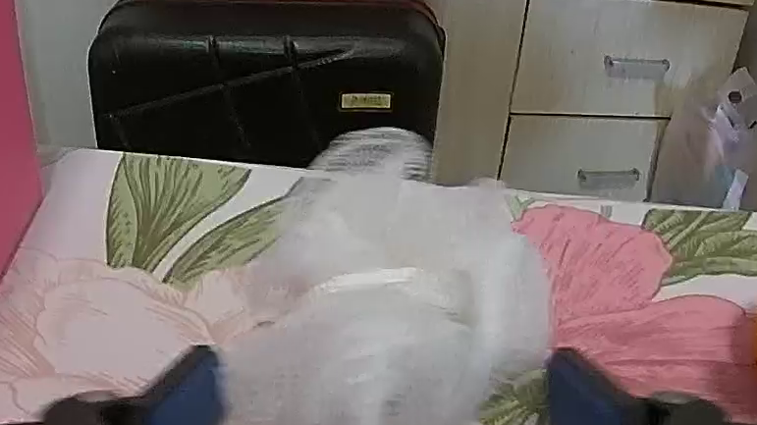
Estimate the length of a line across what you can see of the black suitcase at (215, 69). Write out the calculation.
Physical size ≈ 34.5 cm
Endpoints: (88, 68), (441, 72)
Size in the image = √((441 − 88)² + (72 − 68)²) = 353 px
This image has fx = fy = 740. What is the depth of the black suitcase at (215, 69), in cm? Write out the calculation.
Depth = focal length × physical size / size in the image = 740 × 34.5 / 353 = 72.3 cm
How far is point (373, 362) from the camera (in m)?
0.12
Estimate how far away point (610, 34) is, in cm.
94.3
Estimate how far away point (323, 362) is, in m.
0.12
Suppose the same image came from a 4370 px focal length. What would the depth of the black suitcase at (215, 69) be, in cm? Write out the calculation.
Depth = focal length × physical size / size in the image = 4370 × 34.5 / 353 = 427.1 cm
